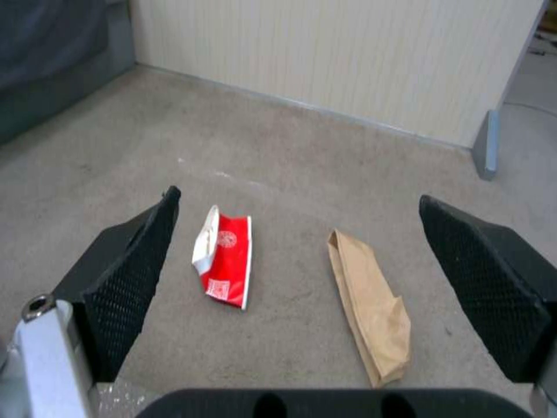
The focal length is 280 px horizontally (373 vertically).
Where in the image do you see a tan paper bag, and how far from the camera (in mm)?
(372,308), 439 mm

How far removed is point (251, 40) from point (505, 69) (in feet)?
2.57

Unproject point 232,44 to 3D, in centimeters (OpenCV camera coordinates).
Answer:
(-16.1, -42.2, 97.2)

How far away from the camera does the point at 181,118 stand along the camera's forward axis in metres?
0.86

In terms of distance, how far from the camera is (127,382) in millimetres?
375

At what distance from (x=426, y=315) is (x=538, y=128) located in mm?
1123

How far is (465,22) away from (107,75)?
3.673 ft

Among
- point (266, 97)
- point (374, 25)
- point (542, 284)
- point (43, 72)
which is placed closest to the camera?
point (542, 284)

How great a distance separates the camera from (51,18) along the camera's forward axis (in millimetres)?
685

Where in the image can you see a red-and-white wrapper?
(224, 262)

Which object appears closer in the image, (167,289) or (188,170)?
(167,289)

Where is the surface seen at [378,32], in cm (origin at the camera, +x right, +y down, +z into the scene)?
(30.1, -40.5, 86.4)

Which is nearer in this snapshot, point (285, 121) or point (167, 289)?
point (167, 289)

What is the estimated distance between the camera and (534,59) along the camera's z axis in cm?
203.6

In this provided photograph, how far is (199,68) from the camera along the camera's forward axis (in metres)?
1.03

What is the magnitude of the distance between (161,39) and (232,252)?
79.7 cm

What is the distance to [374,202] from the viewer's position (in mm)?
700

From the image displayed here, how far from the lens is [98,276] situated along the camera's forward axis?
0.08m

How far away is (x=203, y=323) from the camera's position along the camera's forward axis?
0.44 metres
